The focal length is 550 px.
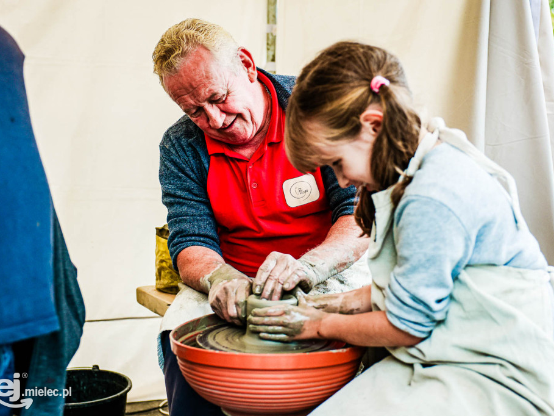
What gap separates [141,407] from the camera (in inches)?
124

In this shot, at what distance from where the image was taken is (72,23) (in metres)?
2.74

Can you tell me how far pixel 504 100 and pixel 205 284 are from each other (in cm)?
158

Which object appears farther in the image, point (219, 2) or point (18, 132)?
point (219, 2)

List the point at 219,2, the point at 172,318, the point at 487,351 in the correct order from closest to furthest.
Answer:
the point at 487,351 → the point at 172,318 → the point at 219,2

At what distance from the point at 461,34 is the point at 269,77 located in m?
1.05

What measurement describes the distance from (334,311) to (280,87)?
0.98m

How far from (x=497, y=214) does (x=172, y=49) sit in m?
1.23

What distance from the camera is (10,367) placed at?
111 centimetres

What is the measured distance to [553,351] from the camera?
3.88ft

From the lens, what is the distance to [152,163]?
3.02m

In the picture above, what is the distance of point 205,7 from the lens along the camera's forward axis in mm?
2908

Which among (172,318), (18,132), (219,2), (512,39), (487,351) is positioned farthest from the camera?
(219,2)

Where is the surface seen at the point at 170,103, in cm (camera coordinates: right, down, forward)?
(-58, -57, 299)

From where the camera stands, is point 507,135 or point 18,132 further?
point 507,135

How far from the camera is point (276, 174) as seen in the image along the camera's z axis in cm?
208

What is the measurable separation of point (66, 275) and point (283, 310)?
0.56m

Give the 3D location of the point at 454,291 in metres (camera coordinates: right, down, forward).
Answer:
(0.41, 0.19, 1.27)

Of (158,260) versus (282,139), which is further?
(158,260)

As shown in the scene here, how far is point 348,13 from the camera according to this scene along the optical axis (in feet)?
9.38

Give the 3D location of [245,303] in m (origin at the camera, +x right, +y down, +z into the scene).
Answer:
(-0.09, 0.28, 1.60)

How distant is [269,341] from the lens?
1444mm

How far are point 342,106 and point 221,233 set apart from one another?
109 centimetres
